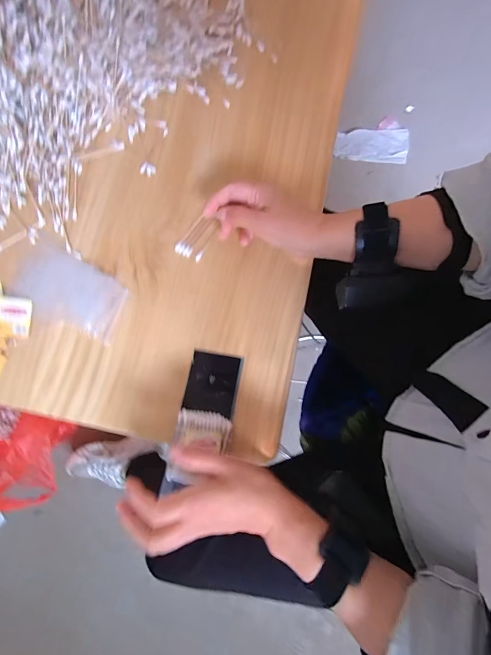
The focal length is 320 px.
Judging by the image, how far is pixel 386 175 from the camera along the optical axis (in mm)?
1105

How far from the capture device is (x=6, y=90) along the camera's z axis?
363 millimetres

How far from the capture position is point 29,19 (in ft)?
1.25

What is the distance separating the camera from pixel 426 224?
0.30 meters

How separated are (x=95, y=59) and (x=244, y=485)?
0.51m

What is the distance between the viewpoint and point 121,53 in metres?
0.40

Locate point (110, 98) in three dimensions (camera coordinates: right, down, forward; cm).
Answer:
(-17.2, -28.5, 40.2)

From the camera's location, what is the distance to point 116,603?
1.14 metres

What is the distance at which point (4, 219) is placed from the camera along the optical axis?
384mm

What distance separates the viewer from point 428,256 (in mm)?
310

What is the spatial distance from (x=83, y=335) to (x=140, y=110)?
0.986ft

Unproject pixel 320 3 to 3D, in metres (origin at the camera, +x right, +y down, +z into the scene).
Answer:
(0.121, -0.544, 0.578)

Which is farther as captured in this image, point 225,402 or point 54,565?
point 54,565

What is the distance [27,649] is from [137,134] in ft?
4.68

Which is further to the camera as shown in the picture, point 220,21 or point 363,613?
point 220,21

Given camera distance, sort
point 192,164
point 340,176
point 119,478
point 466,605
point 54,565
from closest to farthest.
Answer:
point 466,605, point 192,164, point 119,478, point 340,176, point 54,565

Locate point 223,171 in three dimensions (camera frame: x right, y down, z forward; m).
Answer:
(-0.031, -0.198, 0.420)

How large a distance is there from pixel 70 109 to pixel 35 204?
0.13 m

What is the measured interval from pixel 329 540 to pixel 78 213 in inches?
17.40

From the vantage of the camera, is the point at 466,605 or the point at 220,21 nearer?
the point at 466,605

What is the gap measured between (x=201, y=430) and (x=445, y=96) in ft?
4.78

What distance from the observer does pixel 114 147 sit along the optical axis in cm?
40.8

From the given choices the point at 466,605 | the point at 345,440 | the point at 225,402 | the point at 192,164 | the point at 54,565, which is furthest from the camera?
the point at 54,565
